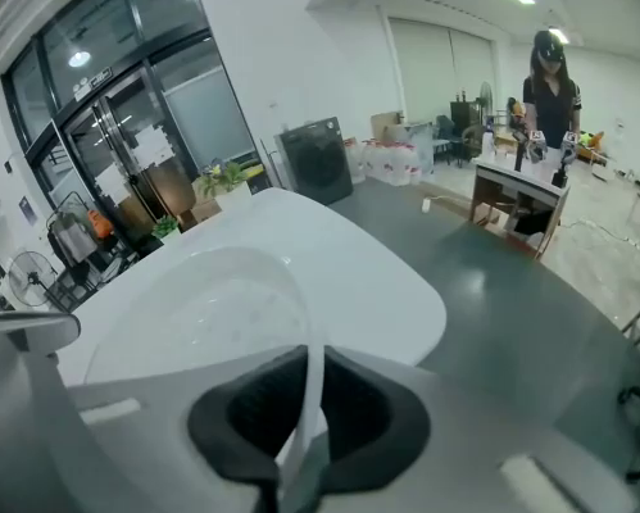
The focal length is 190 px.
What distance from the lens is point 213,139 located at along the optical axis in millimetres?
2262

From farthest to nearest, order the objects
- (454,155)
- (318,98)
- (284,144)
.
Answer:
(454,155)
(318,98)
(284,144)

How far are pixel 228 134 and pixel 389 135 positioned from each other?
2.373m

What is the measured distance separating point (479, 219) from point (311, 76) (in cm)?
257.6

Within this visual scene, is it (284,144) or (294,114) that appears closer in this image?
(284,144)

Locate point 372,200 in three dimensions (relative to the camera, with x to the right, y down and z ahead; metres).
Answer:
(0.558, -0.589, 1.959)

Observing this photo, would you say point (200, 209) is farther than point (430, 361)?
Yes

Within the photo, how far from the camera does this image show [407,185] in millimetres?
2177

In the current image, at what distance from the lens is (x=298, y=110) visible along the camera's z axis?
7.133 feet

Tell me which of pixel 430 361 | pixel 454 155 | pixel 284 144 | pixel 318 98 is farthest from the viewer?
pixel 454 155

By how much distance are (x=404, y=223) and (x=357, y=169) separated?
1167mm

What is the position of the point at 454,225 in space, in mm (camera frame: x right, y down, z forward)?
(1089, -251, 1371)

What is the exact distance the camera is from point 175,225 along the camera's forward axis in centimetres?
42.2

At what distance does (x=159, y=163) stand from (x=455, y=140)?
15.329 feet

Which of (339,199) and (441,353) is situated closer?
(441,353)

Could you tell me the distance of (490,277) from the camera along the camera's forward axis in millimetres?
954

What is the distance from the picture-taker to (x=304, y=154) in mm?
1772

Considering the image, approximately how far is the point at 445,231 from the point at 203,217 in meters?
2.404

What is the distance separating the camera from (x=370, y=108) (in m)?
2.393

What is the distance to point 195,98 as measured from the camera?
1859 mm

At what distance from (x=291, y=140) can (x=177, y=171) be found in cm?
188.3

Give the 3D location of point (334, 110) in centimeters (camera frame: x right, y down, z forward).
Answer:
(20.3, -202.4, 229.8)

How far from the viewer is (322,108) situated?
2.240m
